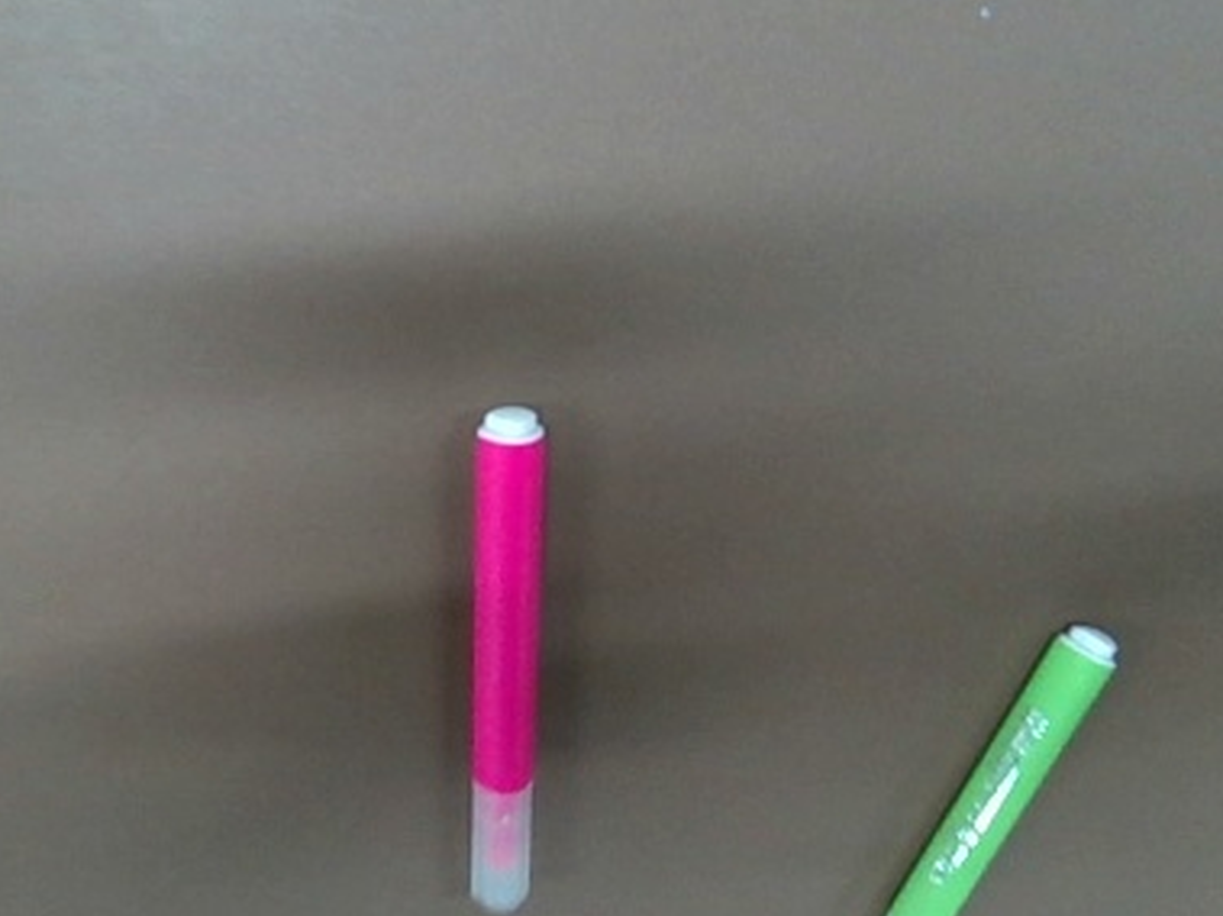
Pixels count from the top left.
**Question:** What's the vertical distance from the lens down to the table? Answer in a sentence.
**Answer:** The camera is at 28.5 cm.

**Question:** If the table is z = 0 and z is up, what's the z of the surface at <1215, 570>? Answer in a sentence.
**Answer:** Its height is 0.0 cm.

